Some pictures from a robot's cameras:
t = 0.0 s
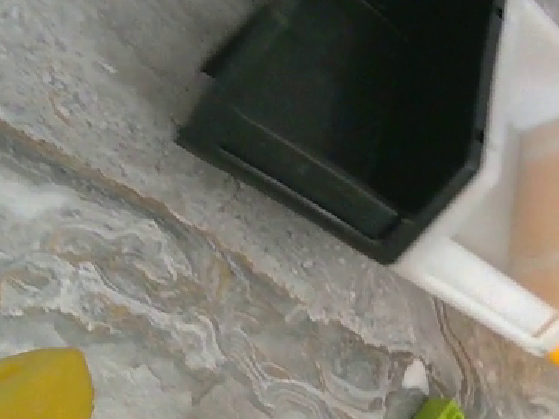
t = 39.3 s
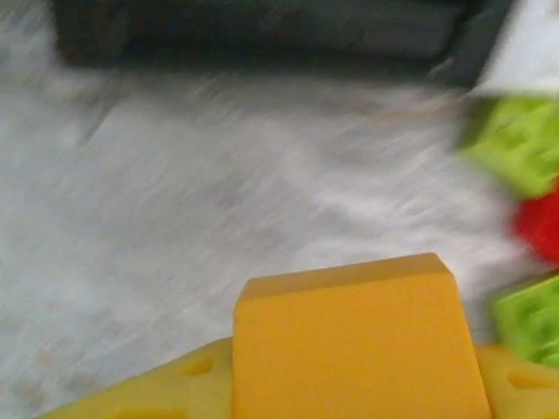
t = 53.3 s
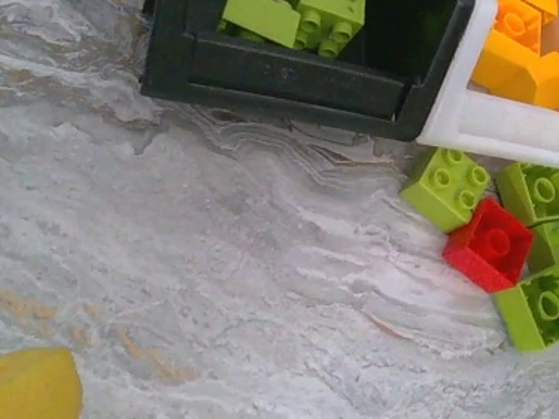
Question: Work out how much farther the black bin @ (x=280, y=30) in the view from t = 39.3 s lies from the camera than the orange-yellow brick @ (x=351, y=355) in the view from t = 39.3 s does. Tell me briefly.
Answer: It's 7.6 centimetres farther away.

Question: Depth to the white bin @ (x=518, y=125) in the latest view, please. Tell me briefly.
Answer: The depth is 26.8 centimetres.

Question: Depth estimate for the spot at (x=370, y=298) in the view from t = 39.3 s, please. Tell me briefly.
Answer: Roughly 8.3 centimetres from the viewpoint.

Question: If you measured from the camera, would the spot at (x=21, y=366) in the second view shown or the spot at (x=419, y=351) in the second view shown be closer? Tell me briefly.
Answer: The closer one is the spot at (x=419, y=351) in the second view shown.

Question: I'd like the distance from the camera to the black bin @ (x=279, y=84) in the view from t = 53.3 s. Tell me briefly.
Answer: Maybe 23.1 centimetres.

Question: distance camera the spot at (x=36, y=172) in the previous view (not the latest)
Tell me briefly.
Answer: 17.6 centimetres or so.

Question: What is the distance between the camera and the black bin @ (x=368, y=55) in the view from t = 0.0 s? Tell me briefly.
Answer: Roughly 35.0 centimetres from the viewpoint.

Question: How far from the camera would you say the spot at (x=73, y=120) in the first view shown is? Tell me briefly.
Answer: 25.9 centimetres from the camera.

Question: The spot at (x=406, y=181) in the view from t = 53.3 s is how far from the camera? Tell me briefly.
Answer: About 28.2 centimetres.

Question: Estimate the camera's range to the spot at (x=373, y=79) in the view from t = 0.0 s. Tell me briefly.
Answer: The camera is 34.8 centimetres from the spot at (x=373, y=79) in the view from t = 0.0 s.

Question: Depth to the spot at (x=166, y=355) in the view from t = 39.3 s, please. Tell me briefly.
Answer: That's 18.2 centimetres.

